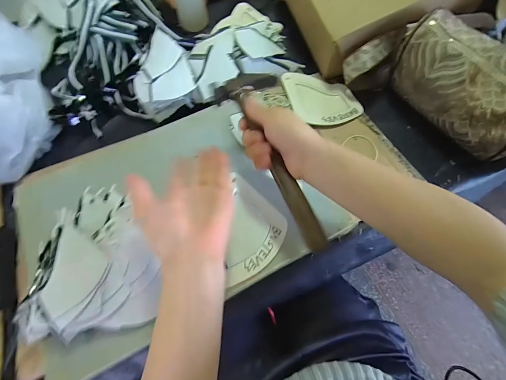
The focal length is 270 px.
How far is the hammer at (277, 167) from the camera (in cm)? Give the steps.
Edges: (225, 81), (328, 244)
True size across the line of sight ~ 22.8 cm
Apparent size = sqrt((328 - 225)**2 + (244 - 81)**2) = 193 px
Depth = focal length * true size / apparent size = 270 * 22.8 / 193 = 31.9 cm
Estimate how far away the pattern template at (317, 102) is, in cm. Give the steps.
Edges: (283, 88), (363, 110)
True size across the line of sight ~ 15.0 cm
Apparent size = sqrt((363 - 283)**2 + (110 - 88)**2) = 83 px
Depth = focal length * true size / apparent size = 270 * 15.0 / 83 = 48.8 cm
